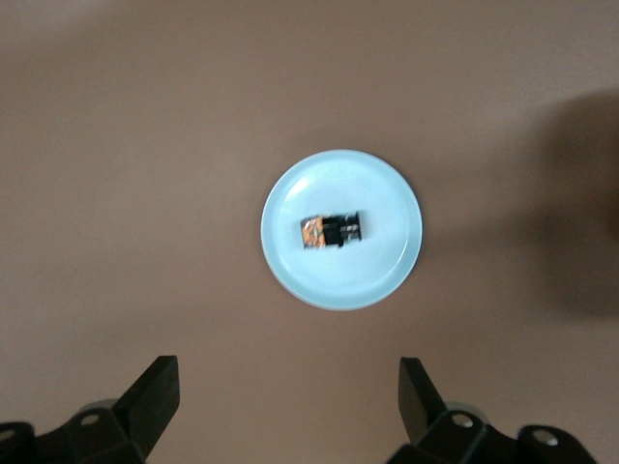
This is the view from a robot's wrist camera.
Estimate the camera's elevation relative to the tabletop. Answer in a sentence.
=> The camera is 17.6 inches above the tabletop.
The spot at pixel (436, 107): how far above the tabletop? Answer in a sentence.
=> The spot at pixel (436, 107) is 0.0 inches above the tabletop.
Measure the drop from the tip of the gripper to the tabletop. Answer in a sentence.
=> The tool tip's height over the tabletop is 11.7 inches.
